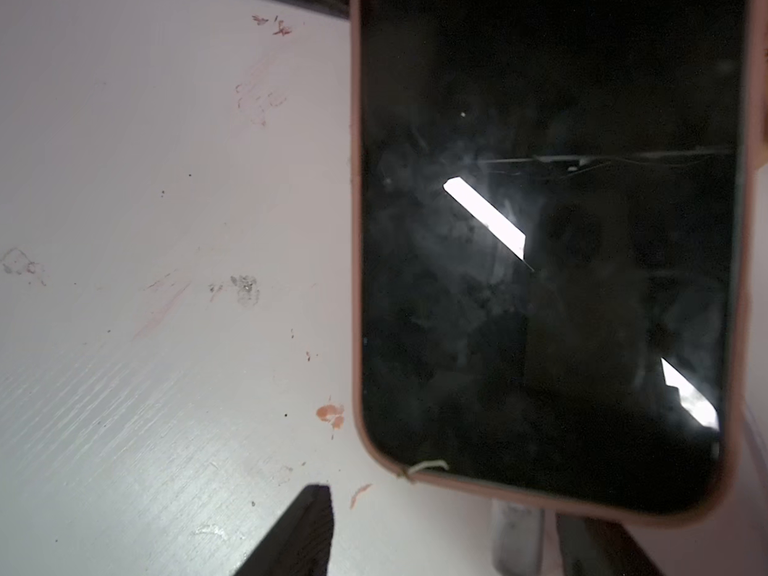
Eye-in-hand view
To be in line with the phone at pixel (556, 37), the fingertips should slide two centimetres right.
The approach depth from the fingertips to the phone at pixel (556, 37) is about two centimetres.
Pointing the TCP at the phone at pixel (556, 37) means moving it in the image up.
